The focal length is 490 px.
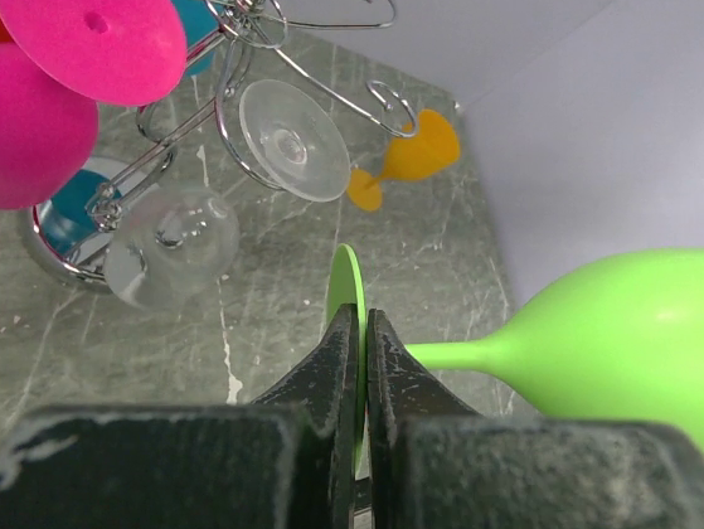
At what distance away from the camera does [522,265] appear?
97.5 cm

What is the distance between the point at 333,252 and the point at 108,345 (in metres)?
0.31

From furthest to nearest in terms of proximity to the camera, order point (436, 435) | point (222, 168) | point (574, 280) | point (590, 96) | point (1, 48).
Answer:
point (590, 96)
point (222, 168)
point (1, 48)
point (574, 280)
point (436, 435)

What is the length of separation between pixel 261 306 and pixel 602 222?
625 mm

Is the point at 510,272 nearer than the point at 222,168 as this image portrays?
No

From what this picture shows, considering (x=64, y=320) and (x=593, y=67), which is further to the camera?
(x=593, y=67)

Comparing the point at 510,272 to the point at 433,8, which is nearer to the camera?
the point at 433,8

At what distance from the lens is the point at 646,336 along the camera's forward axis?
0.15 metres

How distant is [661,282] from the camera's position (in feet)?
0.52

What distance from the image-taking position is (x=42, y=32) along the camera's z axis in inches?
7.41

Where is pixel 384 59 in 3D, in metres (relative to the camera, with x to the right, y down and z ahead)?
(0.063, -0.394, 0.938)

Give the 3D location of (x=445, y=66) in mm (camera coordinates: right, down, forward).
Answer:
(189, -401, 980)

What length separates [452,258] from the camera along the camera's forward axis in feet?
2.83

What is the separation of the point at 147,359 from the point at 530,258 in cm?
73.3

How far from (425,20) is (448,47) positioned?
0.313 ft

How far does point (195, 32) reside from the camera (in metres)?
0.38

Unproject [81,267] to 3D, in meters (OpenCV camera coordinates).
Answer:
(-0.254, 0.003, 0.469)

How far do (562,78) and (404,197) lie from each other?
408 millimetres

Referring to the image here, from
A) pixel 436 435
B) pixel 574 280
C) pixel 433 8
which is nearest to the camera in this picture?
pixel 436 435

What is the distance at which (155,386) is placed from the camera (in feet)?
1.60

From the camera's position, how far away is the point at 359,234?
73.9cm

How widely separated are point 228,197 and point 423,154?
0.26m

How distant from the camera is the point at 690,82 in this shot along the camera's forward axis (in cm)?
75.3
